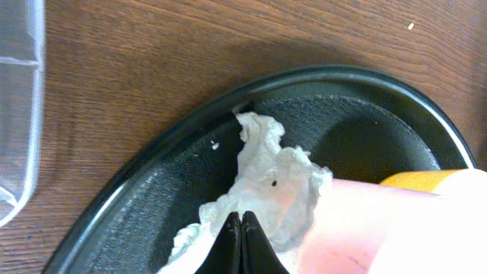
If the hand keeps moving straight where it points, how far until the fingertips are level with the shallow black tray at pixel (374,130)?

About 0.104 m, forward only.

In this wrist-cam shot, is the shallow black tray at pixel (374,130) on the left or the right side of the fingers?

Right!

